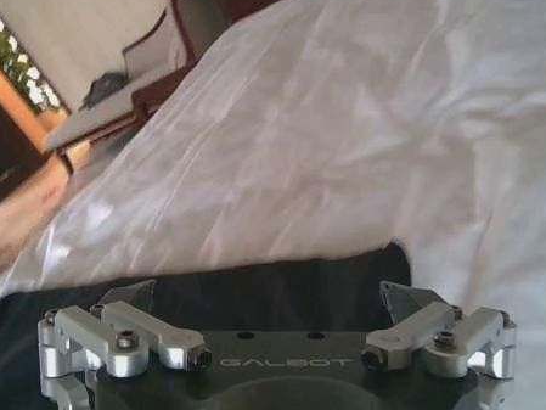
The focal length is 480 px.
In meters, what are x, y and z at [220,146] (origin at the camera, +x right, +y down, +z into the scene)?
(-0.081, -0.091, 0.734)

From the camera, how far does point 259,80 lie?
0.913 meters

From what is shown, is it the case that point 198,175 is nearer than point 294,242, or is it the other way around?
point 294,242

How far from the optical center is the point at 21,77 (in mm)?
5034

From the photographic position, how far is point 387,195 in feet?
1.495

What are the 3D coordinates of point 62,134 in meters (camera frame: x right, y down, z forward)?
(-1.714, -0.575, 3.763)

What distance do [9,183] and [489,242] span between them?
5152 mm

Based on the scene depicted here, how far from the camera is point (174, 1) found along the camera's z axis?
2.908m

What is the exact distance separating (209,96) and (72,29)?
3575 millimetres

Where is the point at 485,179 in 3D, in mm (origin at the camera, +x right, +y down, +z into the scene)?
(175, -22, 402)

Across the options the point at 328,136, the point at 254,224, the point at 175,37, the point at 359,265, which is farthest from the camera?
the point at 175,37

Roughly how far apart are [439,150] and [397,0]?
0.550 metres

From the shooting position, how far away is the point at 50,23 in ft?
13.036

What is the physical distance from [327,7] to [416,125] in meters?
0.724

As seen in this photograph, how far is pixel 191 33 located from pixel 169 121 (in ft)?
7.295

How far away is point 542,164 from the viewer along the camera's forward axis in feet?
1.244

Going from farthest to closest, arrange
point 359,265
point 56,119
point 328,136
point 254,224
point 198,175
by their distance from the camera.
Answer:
point 56,119
point 198,175
point 328,136
point 254,224
point 359,265

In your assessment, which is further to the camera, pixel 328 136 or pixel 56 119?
pixel 56 119

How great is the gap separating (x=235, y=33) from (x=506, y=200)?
4.428ft

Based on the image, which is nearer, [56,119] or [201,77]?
[201,77]

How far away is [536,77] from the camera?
0.477 m

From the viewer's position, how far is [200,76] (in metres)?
1.331

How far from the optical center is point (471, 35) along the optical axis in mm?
608
